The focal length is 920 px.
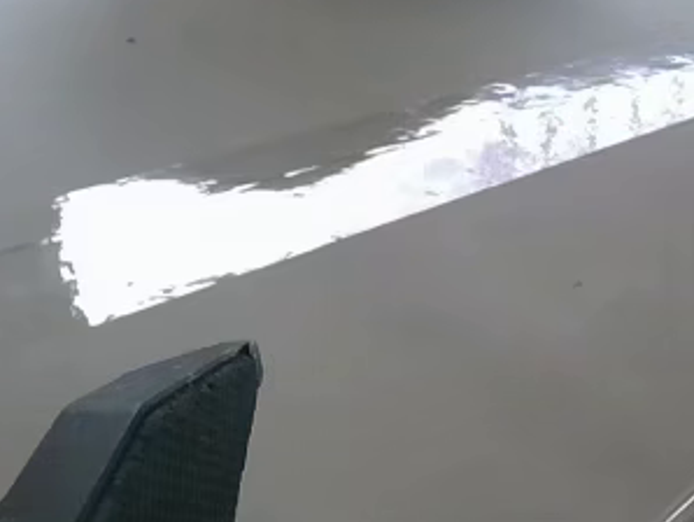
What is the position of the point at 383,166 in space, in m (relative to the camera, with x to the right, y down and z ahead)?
(0.012, -0.029, 0.291)

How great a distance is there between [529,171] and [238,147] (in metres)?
0.091

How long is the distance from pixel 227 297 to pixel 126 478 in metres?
0.161

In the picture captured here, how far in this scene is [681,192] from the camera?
0.290 meters

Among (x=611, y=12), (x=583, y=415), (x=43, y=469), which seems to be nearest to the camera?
(x=43, y=469)

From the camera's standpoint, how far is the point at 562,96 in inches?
13.51

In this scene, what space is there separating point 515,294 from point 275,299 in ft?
0.201

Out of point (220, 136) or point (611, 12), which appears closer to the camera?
point (220, 136)

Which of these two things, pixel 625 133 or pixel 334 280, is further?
pixel 625 133

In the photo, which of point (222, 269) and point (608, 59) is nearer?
point (222, 269)

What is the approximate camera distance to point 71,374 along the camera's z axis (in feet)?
0.682

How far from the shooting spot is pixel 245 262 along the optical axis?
24.5 cm

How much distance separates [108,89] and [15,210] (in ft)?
0.260

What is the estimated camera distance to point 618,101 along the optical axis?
0.343m

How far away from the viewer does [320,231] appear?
0.259 metres

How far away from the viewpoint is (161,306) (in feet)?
0.750

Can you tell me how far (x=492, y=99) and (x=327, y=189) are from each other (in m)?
0.091

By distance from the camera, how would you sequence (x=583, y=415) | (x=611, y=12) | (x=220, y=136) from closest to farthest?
(x=583, y=415)
(x=220, y=136)
(x=611, y=12)

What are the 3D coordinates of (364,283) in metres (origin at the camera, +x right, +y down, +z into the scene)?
(0.005, 0.006, 0.240)

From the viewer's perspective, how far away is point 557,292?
0.789 feet

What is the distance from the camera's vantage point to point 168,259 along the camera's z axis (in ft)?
0.803

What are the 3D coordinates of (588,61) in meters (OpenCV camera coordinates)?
(0.099, -0.082, 0.373)

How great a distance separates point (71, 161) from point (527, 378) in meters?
0.151
